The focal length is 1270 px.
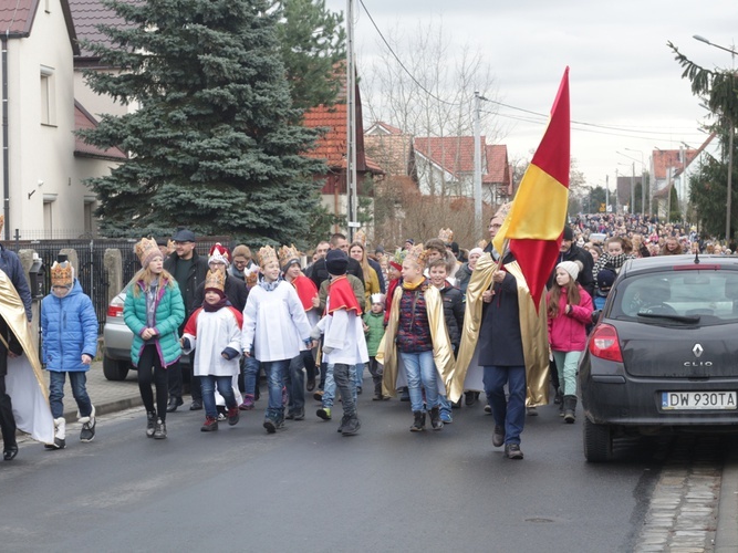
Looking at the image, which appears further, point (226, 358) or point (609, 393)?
point (226, 358)

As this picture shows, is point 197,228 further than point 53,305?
Yes

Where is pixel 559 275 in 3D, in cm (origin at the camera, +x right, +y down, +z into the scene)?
(192, -1, 1282)

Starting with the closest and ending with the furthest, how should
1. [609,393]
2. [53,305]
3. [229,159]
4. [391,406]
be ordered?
[609,393] < [53,305] < [391,406] < [229,159]

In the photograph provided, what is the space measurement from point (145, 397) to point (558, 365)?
417cm

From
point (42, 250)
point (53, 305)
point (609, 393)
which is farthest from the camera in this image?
point (42, 250)

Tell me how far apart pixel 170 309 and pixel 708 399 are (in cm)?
531

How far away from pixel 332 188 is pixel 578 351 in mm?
39798

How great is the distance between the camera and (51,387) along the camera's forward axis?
1174 cm

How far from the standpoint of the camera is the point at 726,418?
943 cm

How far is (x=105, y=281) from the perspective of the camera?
22.0 m

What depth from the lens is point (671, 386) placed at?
9.50m

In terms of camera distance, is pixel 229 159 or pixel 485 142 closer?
pixel 229 159

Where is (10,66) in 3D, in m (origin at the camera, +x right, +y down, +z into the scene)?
(-8.03, -4.70, 28.47)

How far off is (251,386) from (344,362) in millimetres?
1731

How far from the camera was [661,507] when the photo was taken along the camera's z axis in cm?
850

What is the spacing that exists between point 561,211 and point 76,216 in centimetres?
2308

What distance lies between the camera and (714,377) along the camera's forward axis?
9.46 metres

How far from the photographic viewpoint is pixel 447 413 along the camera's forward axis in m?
13.0

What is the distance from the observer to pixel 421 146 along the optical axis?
2372 inches

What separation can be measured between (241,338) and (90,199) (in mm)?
20645

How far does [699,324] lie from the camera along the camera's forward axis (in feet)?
31.7

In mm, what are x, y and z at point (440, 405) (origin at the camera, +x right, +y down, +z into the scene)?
(729, 1306, 12892)
